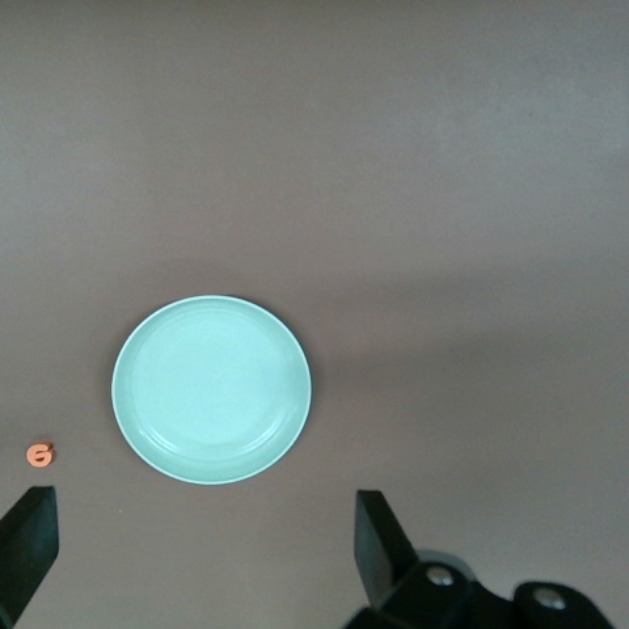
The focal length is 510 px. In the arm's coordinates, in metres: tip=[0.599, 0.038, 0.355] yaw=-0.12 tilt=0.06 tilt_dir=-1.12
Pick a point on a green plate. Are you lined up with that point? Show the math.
Green plate: pixel (212, 389)
Going straight down, the gripper lands at: (217, 317)
Gap right in the picture ≈ -0.007 m
Gap up in the picture ≈ -0.077 m
Picture right, in the arm's axes = (cos(yaw), sin(yaw)) = (cos(-0.12), sin(-0.12)) = (0.993, -0.120)
Picture up, in the arm's axes = (-sin(yaw), cos(yaw)) = (0.120, 0.993)
Move = gap right × picture right + gap up × picture up = -0.007 × (0.993, -0.120) + (-0.077) × (0.120, 0.993) = (-0.016, -0.076) m
Target = tip + move = (0.599, 0.038) + (-0.016, -0.076) = (0.583, -0.038) m
Distance to move = √((-0.016)² + (-0.076)²) = 0.078 m
Lined up (within 0.02 m)? 0.078 ≥ 0.02, so no
